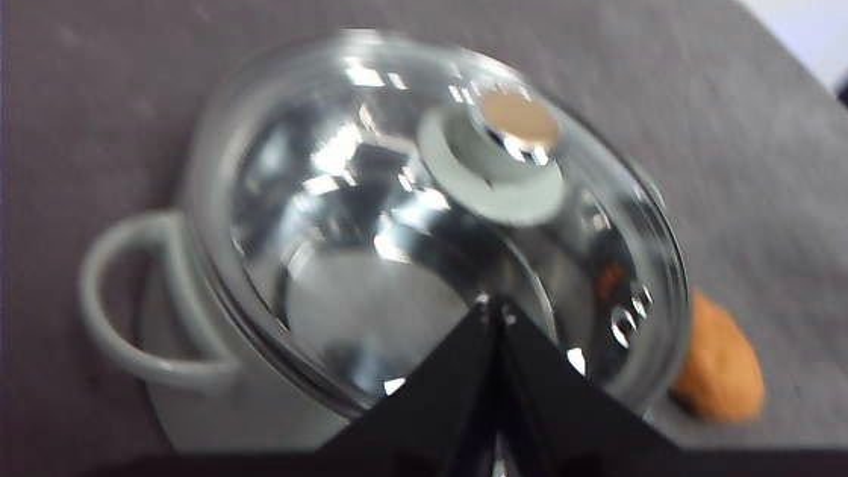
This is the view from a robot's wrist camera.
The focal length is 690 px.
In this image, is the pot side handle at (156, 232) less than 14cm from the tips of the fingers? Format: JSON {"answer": false}
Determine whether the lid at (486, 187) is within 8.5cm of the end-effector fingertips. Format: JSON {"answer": false}
